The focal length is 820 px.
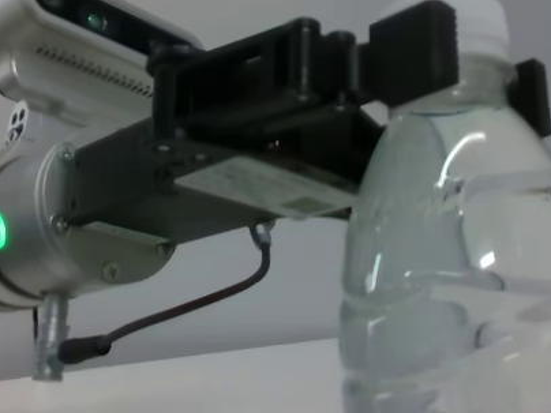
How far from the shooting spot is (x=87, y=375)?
72.0 cm

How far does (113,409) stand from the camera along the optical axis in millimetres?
649

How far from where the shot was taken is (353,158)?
0.232m

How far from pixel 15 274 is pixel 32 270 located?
11 millimetres

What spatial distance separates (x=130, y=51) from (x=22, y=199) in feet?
0.315

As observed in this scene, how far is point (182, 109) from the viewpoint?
0.203 m

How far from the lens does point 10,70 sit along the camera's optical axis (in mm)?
328

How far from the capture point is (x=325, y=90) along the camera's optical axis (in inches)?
7.40

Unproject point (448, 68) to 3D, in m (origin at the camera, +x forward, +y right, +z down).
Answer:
(0.189, 0.040, -0.032)

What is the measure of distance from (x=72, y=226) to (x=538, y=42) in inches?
19.84

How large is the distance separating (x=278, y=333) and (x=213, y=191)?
0.568 metres

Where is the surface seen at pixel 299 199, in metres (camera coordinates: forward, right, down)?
(0.240, 0.007, -0.002)

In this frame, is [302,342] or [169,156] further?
[302,342]

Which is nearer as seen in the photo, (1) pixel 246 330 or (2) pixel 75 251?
(2) pixel 75 251

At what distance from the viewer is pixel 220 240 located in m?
0.759

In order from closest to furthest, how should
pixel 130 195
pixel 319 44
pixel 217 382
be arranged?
pixel 319 44 → pixel 130 195 → pixel 217 382

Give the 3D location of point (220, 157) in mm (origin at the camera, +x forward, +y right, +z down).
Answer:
(210, -14, -13)

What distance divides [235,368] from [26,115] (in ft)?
1.445

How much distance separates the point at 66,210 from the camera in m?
0.267

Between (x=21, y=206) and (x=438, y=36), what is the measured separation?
0.509 ft

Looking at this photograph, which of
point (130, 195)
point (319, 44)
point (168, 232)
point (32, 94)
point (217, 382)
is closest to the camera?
point (319, 44)

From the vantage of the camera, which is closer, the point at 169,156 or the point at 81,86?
the point at 169,156

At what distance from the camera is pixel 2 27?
32.6cm
